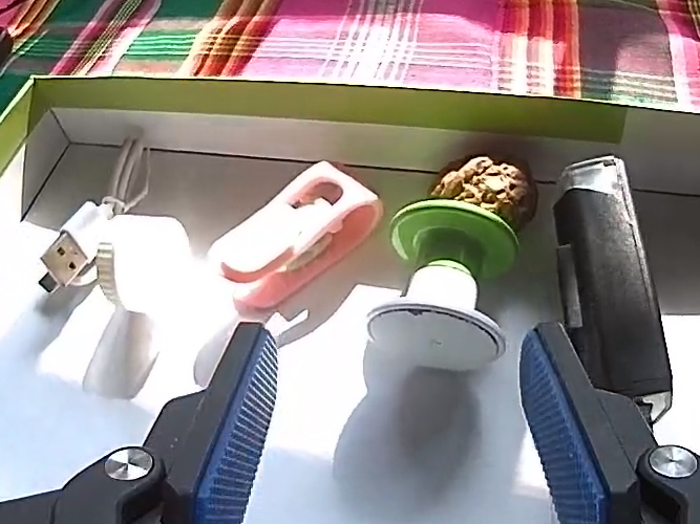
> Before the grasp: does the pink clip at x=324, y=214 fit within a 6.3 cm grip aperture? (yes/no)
yes
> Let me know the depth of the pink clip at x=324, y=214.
17.3 cm
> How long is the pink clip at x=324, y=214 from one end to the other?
4.3 cm
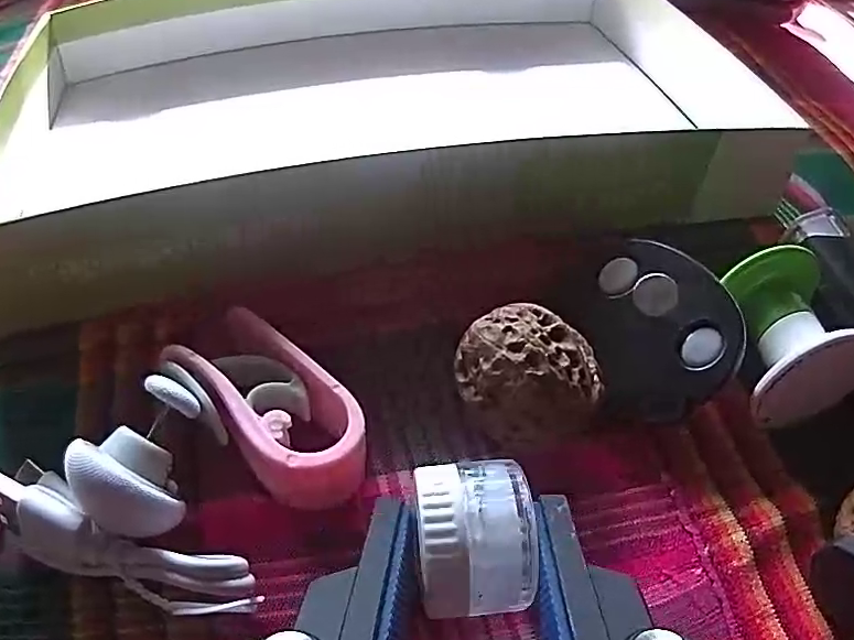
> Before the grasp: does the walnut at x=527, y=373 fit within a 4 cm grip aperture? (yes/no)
yes
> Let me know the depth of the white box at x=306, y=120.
21.7 cm
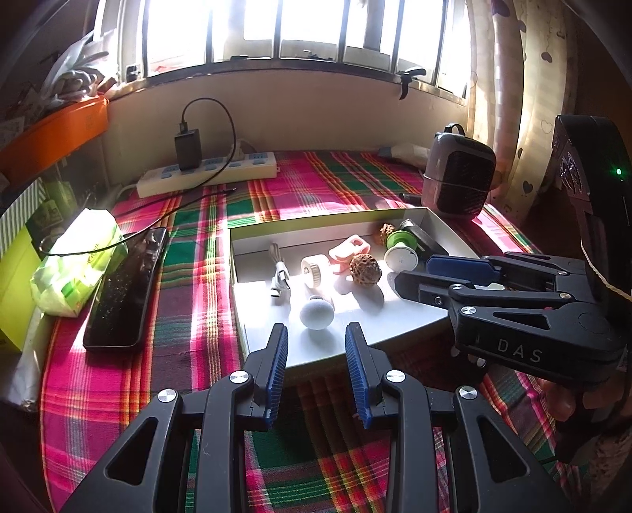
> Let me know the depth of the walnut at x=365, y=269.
20.8 cm
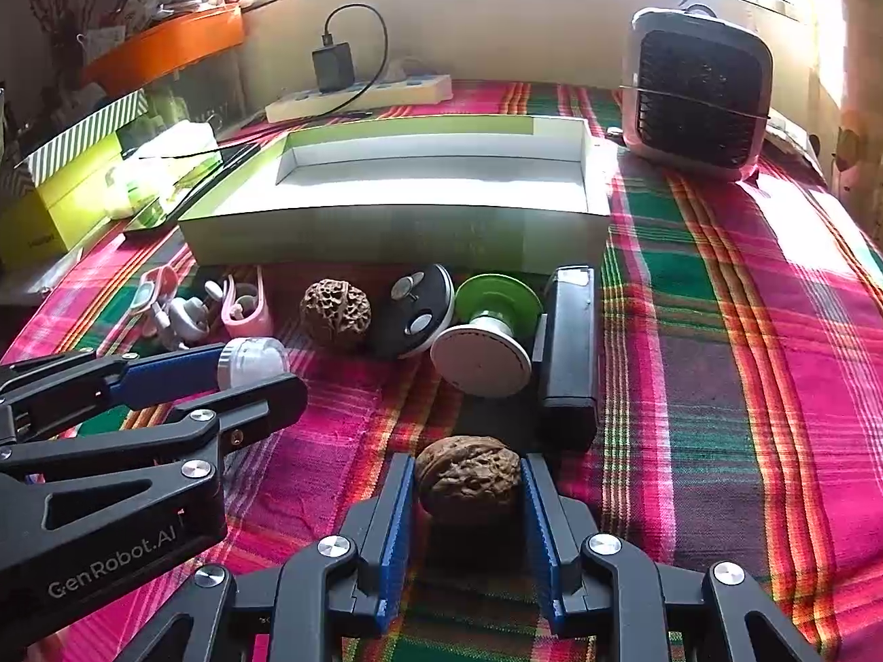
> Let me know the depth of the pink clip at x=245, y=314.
17.7 cm
